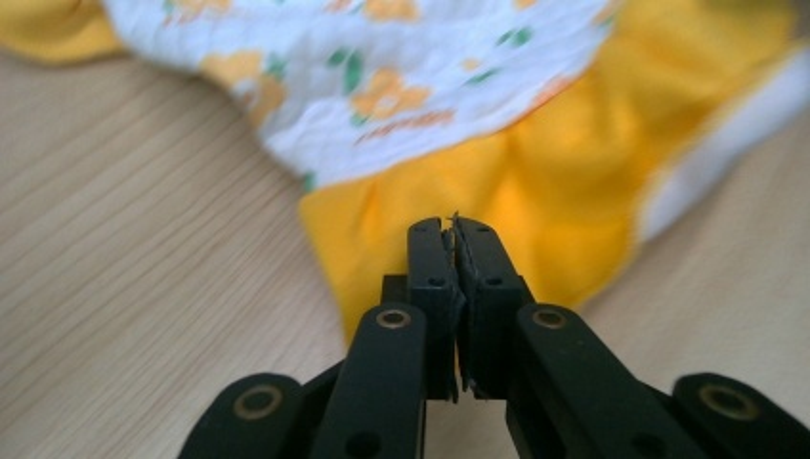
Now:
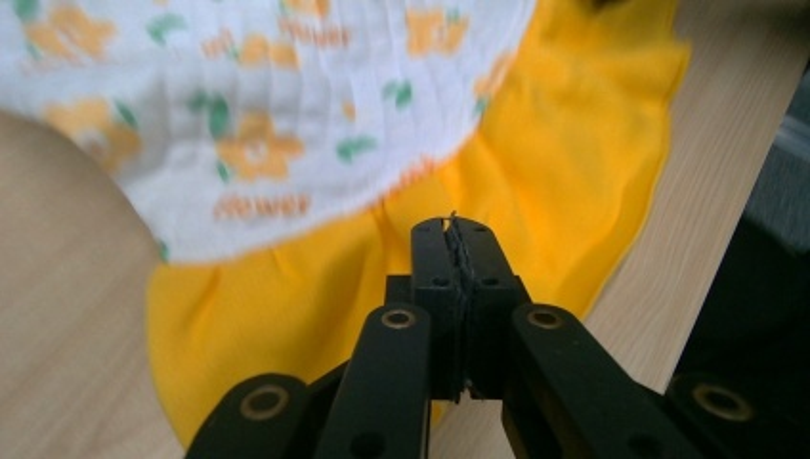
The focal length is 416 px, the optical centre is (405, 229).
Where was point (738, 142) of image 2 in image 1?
out of view
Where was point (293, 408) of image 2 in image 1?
on the gripper
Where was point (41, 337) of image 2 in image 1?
[201, 331]
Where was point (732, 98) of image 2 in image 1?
out of view
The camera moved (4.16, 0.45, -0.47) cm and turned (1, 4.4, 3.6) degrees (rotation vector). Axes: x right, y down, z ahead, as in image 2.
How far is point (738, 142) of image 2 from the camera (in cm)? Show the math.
Same point in image 1: out of view, so can't triangulate
Estimated depth: about 17.4 cm
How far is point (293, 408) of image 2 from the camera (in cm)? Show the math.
Same point in image 1: it moves with the camera, so can't triangulate
Estimated depth: about 5.5 cm
